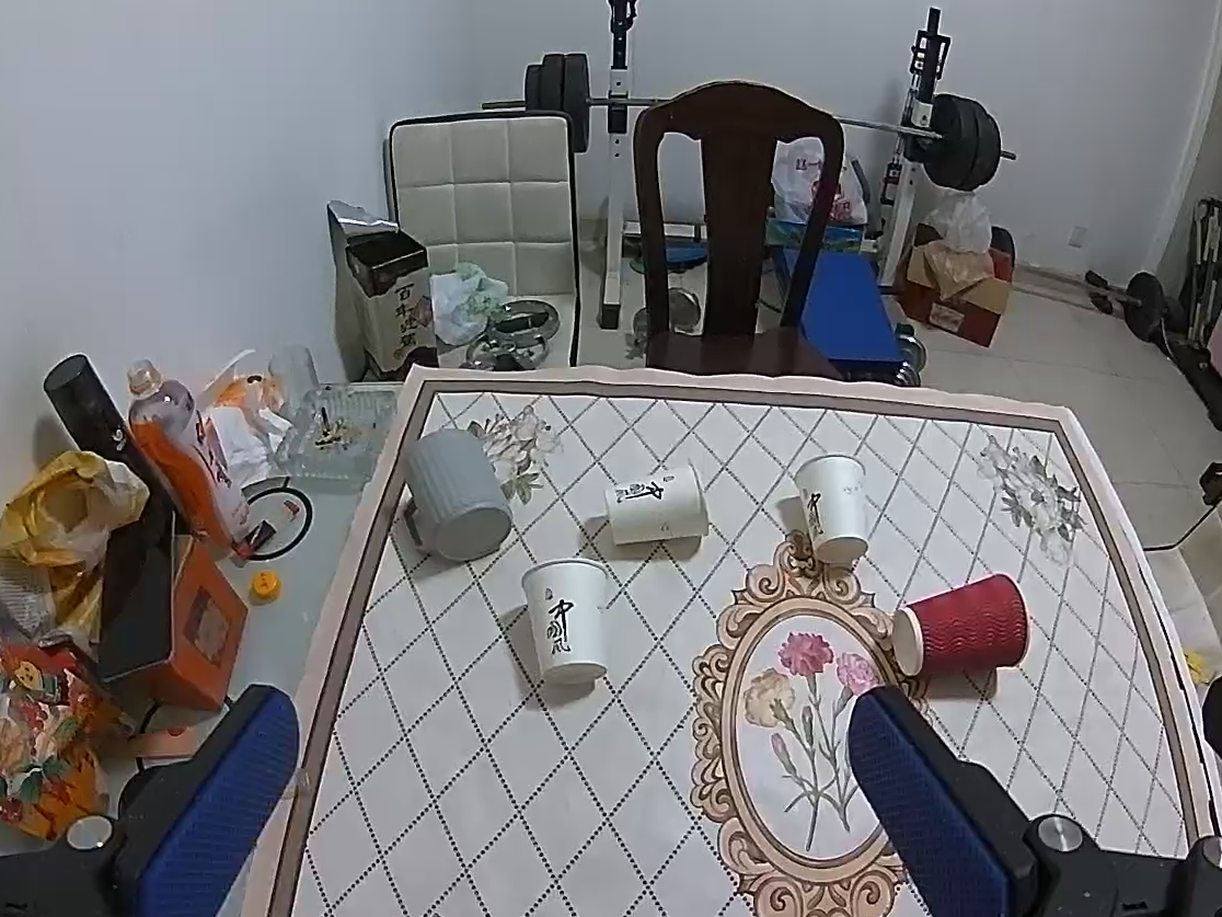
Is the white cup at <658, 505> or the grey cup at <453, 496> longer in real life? grey cup
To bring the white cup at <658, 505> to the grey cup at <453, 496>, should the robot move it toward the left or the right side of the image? left
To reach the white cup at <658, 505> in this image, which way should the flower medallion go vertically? up
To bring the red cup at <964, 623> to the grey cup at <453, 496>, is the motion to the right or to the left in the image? left
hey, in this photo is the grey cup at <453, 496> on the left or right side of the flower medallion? left
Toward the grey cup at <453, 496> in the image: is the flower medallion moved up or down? up
